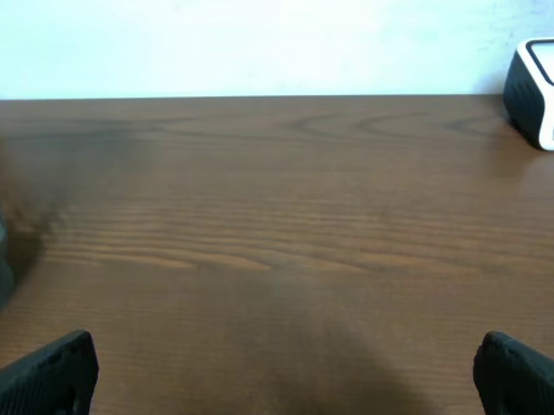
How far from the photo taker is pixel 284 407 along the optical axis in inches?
8.74

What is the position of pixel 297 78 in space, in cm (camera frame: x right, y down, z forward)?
(2.9, -17.9, 55.3)

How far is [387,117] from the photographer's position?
0.503 metres

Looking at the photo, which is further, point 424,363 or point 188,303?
point 188,303

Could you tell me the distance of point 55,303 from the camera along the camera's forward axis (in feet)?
0.958

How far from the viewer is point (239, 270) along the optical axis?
30.8 centimetres

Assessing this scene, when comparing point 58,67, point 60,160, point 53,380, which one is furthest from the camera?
point 58,67

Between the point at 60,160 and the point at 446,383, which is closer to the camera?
the point at 446,383

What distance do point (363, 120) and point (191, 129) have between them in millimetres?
218

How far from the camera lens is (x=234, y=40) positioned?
53.1 centimetres

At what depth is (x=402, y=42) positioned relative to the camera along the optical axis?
0.516 meters

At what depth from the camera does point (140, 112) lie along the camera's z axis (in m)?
0.559

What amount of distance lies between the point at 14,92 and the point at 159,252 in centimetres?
45.9

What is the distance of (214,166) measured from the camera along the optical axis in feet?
1.418

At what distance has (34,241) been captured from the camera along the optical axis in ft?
1.152

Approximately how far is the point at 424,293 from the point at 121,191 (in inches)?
11.88

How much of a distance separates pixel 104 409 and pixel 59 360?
6.84 inches

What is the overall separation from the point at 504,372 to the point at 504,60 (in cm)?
55.8

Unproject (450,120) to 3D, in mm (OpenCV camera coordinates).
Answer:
(215, -108, 488)

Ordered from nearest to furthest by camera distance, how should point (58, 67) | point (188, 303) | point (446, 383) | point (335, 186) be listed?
point (446, 383) < point (188, 303) < point (335, 186) < point (58, 67)

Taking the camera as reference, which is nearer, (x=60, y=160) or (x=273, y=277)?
(x=273, y=277)

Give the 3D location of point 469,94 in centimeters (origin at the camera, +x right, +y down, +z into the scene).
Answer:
(26.9, -15.8, 55.0)

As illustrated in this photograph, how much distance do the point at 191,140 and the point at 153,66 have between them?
15.8 centimetres
